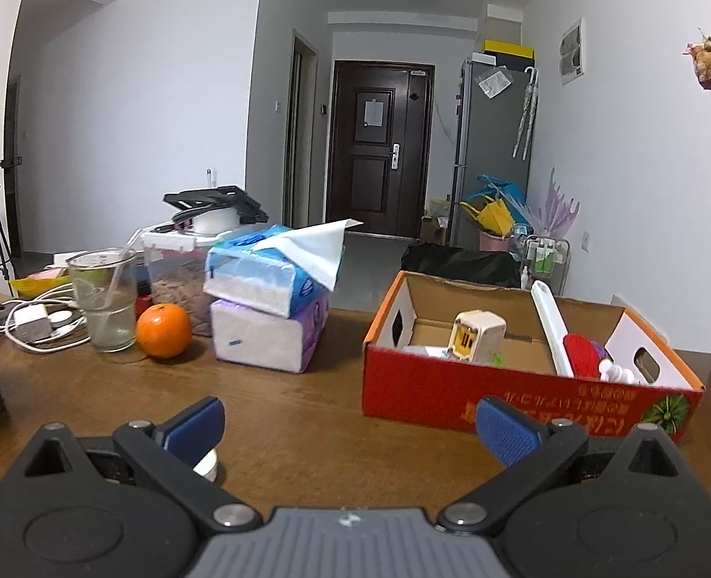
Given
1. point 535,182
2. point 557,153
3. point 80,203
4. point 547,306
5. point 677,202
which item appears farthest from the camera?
point 80,203

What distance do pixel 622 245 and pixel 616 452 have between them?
61.27 inches

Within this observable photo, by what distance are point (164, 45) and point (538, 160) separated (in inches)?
111.74

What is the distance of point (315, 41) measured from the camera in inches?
138.63

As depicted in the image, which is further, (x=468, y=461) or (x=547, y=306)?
(x=547, y=306)

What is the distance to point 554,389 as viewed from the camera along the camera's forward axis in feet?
0.930

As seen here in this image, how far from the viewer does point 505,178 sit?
8.958 feet

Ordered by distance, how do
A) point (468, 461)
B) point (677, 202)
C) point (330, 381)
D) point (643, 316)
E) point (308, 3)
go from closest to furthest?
point (468, 461)
point (330, 381)
point (677, 202)
point (643, 316)
point (308, 3)

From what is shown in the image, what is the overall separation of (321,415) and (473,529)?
29.1cm

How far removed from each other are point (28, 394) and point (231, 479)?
250 mm

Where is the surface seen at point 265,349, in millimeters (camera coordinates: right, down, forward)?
(-90, 60, 389)

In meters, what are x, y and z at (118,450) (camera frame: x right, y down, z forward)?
(-0.057, 0.038, 0.077)

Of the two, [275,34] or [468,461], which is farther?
[275,34]

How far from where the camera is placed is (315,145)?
4.056m

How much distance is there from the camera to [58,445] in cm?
7.1

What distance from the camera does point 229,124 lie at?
2.443 metres

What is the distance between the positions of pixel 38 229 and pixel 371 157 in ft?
12.378

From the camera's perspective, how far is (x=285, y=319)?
14.80 inches

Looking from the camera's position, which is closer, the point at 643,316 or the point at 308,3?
the point at 643,316

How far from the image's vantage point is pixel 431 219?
4256 mm

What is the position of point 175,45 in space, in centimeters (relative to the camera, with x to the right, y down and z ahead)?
(-130.6, -179.2, 228.1)

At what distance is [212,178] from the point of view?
2.568 metres

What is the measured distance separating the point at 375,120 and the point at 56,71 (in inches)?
139.18
